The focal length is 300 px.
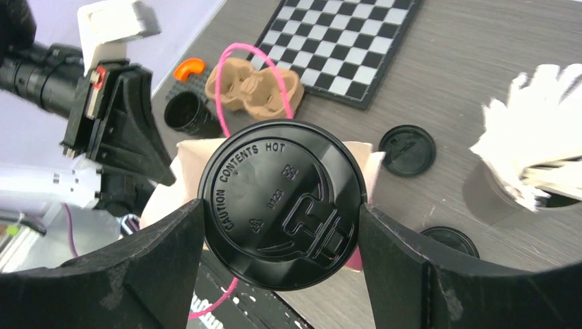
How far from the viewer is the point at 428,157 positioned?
49.4 centimetres

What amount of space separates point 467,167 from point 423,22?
0.998 ft

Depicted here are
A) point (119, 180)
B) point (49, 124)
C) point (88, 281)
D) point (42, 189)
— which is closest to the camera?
point (88, 281)

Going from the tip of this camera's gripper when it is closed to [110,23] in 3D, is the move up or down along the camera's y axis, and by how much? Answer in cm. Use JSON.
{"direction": "up", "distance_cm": 13.8}

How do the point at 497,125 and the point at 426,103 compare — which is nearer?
the point at 497,125

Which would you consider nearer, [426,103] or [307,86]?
[426,103]

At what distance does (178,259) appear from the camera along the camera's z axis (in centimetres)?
10.4

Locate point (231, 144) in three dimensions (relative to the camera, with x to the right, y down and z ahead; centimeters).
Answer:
(-2.7, -1.2, 14.7)

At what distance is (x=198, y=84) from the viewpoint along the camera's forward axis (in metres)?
0.741

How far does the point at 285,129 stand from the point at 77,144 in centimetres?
23.9

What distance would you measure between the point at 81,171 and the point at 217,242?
1.705ft

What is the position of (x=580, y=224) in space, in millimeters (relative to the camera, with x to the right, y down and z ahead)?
(403, 77, 404)

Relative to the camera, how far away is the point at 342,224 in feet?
0.463

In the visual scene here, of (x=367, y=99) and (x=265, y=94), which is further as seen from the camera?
(x=265, y=94)

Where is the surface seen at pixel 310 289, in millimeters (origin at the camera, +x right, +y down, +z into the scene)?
(40, 207, 505)

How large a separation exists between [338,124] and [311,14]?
278 millimetres

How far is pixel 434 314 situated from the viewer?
0.226 ft

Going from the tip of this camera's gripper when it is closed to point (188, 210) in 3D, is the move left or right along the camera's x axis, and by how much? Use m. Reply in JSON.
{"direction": "left", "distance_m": 0.037}

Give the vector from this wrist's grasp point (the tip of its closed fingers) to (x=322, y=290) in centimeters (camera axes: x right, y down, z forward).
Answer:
(6.3, 18.7, 34.8)

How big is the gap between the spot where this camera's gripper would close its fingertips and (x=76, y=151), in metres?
0.242

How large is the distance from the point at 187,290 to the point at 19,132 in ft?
2.654

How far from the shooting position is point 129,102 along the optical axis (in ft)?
0.917

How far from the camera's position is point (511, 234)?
1.404 feet

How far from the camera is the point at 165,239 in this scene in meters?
0.093

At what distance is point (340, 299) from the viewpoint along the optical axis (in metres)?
0.483

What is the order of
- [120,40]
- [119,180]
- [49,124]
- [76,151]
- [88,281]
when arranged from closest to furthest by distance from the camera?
[88,281]
[120,40]
[76,151]
[119,180]
[49,124]

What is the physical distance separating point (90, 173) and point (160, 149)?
0.315m
